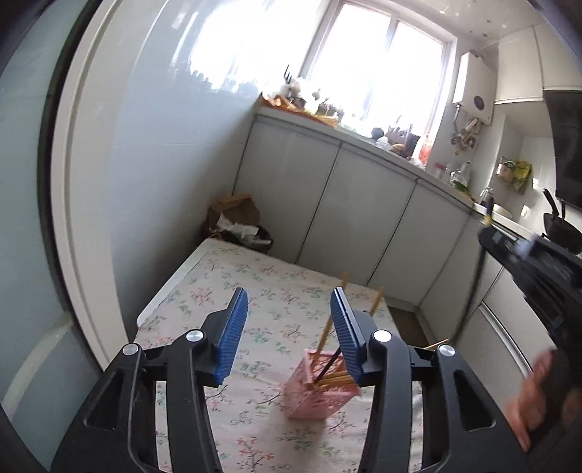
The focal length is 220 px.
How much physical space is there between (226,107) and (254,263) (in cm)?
48.5

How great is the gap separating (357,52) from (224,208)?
1.53 m

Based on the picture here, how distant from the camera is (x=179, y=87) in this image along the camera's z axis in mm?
338

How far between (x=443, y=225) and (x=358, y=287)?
674 mm

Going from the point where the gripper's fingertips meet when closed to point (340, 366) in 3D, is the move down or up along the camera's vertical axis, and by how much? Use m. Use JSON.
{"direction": "down", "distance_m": 0.151}

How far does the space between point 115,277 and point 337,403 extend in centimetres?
45.8

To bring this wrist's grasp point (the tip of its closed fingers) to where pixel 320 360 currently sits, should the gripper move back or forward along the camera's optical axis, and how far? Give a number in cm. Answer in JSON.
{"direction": "forward", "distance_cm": 15.9}

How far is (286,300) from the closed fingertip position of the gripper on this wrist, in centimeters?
40.1

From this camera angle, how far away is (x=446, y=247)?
3.258 ft

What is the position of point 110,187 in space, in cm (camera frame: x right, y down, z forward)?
(-30.0, -8.5, 27.5)

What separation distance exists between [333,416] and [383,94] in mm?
1796

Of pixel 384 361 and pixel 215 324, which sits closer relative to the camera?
pixel 384 361

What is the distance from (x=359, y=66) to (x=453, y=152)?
943 mm

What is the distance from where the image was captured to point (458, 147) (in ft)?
3.98

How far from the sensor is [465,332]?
71.1 cm

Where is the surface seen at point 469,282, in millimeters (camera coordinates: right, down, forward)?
(844, 206, 799)

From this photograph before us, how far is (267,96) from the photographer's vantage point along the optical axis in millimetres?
856

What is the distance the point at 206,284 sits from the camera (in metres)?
0.46

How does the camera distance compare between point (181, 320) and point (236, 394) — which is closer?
point (236, 394)

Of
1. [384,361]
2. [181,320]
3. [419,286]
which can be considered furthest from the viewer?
[419,286]

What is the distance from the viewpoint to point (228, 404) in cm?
25.0

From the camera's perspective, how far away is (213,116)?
1.772ft

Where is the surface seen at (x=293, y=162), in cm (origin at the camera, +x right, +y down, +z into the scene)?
(0.9, -32.8, 93.1)

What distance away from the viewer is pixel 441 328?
2.911ft

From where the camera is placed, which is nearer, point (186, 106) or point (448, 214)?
point (186, 106)

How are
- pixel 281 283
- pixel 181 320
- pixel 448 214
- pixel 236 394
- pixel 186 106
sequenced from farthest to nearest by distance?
pixel 448 214, pixel 281 283, pixel 186 106, pixel 181 320, pixel 236 394

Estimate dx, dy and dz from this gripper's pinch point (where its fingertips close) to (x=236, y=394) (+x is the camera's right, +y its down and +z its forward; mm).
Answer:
(-82, 197, 139)
